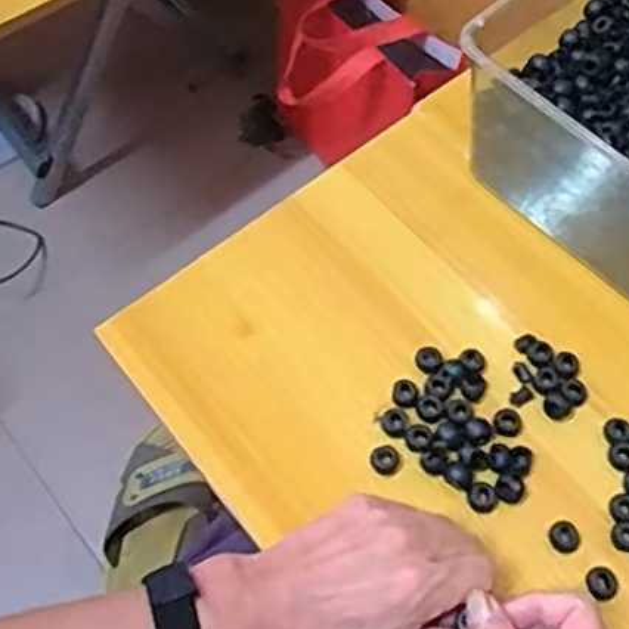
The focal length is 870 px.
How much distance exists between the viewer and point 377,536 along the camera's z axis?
0.488 m

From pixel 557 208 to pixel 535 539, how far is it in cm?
20.9

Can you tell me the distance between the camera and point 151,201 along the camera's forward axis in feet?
3.893

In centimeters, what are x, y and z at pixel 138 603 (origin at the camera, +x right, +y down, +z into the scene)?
(-8.7, 14.1, 47.2)

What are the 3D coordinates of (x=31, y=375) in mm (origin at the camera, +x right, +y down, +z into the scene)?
(-336, 67, 1090)

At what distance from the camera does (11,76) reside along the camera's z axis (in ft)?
4.064

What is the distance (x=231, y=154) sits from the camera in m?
1.240

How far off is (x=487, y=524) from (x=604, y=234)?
200 mm

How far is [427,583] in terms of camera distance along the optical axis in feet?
1.552

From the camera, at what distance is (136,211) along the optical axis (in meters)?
1.182

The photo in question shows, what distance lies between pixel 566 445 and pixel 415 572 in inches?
5.85

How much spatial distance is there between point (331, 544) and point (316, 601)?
30mm

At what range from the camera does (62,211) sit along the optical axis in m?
1.194

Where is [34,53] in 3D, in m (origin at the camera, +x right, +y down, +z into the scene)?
(-0.395, -0.372, 1.217)

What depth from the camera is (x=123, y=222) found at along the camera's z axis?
3.862 ft

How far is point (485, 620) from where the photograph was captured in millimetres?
467
